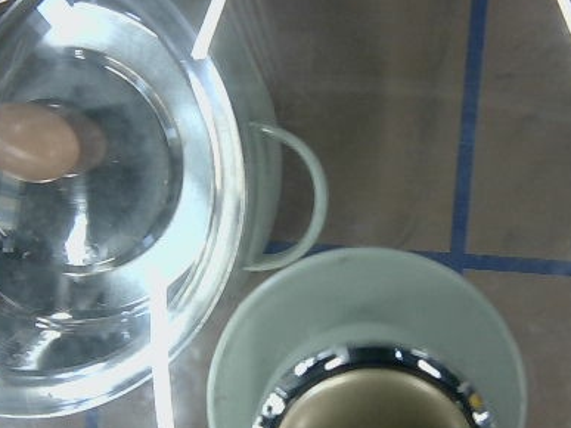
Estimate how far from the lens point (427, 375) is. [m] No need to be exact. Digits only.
0.12

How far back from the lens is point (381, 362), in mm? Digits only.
122

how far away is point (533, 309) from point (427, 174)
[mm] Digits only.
114

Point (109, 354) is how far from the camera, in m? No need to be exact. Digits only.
0.33

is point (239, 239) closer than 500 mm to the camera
yes

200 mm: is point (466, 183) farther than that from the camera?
yes

